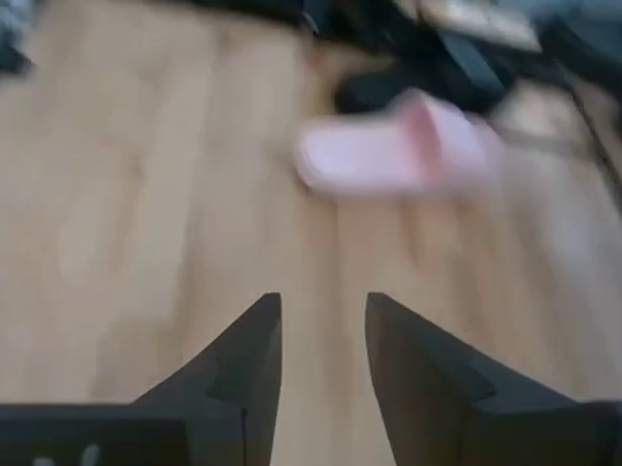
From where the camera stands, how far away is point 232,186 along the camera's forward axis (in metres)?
0.41

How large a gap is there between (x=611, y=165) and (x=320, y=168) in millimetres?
423

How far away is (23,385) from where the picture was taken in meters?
0.28

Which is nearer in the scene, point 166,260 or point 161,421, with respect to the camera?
point 161,421

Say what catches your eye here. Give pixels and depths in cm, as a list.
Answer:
- pink slide (401, 146): 44.9 cm

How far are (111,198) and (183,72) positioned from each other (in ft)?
0.58

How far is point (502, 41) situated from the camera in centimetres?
64.7

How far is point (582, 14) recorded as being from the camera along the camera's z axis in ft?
1.27

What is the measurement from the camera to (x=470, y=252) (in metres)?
0.45

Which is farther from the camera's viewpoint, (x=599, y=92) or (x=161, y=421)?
(x=599, y=92)

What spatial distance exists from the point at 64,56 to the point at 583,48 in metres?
0.48

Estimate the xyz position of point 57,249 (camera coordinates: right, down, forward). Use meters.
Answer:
(-0.196, 0.013, 0.328)

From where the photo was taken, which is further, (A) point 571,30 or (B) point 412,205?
(B) point 412,205

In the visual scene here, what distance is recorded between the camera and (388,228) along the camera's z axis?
0.43 meters

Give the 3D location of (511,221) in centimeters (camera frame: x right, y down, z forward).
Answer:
(21.6, -1.2, 48.4)

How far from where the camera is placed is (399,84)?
0.51 metres

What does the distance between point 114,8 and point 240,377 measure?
548 mm

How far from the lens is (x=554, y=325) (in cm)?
42.7
